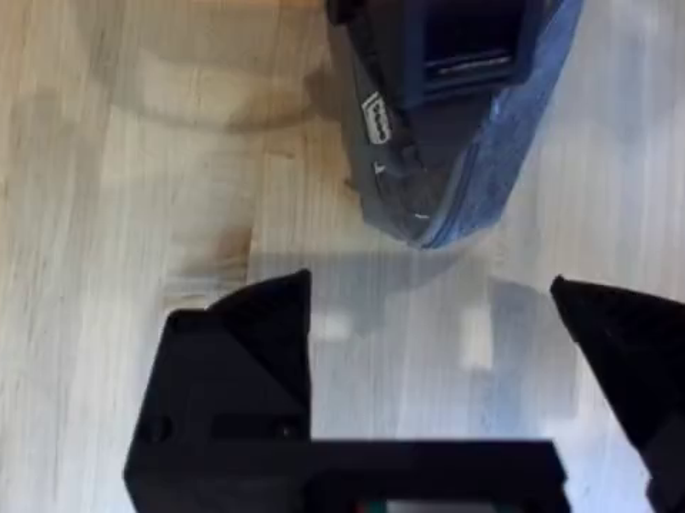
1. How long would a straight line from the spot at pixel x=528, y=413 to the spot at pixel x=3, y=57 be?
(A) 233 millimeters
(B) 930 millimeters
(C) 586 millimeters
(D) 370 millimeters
D
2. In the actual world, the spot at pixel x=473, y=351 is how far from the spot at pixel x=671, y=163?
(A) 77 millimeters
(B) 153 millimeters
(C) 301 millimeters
B
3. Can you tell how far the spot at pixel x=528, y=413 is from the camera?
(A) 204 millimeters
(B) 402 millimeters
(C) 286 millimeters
C
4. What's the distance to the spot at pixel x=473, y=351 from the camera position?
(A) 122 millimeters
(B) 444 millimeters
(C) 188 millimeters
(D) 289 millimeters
D
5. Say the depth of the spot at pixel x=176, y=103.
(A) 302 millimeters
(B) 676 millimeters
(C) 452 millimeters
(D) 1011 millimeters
A
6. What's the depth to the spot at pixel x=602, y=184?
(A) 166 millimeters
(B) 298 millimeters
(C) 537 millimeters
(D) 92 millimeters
B
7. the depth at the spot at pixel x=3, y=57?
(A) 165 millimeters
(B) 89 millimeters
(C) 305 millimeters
C
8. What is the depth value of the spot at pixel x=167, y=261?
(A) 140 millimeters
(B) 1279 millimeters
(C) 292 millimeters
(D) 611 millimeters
C
